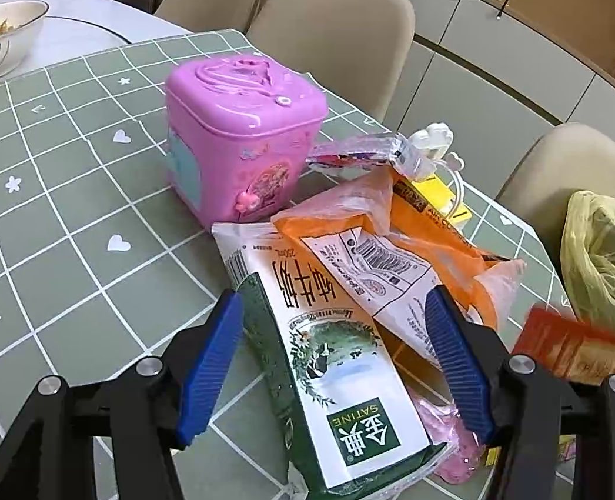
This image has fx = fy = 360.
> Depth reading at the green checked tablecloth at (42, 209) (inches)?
7.7
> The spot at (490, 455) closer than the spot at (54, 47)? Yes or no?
Yes.
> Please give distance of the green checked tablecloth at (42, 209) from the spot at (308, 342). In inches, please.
7.6
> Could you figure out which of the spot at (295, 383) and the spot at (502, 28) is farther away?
spot at (502, 28)
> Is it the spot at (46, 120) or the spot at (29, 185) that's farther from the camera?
spot at (46, 120)
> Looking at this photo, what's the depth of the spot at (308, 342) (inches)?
6.5
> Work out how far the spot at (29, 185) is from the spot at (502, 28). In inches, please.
39.7
